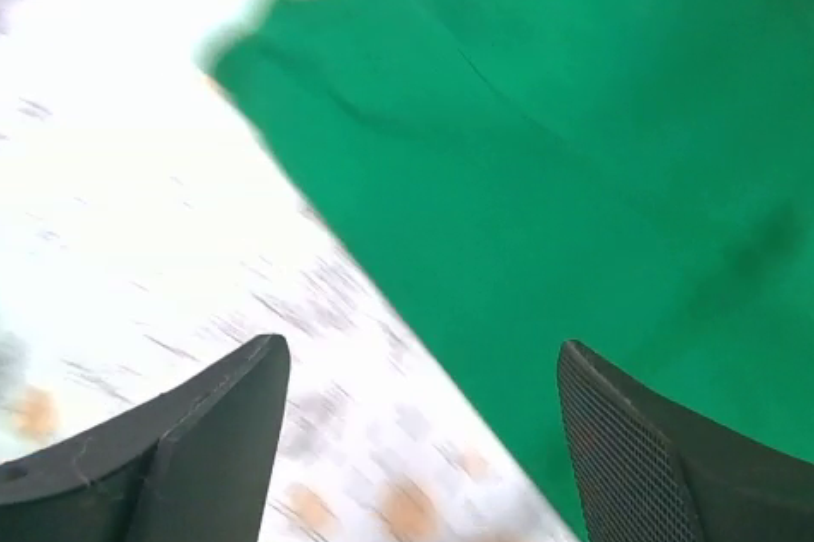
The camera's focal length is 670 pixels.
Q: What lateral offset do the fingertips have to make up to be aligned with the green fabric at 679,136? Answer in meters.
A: The off-center distance of the green fabric at 679,136 from the gripper centerline is 0.092 meters to the right.
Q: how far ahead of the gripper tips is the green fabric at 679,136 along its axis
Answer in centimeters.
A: Depth-wise, along the approach, the green fabric at 679,136 lies in front of the fingers by 10.8 centimeters.
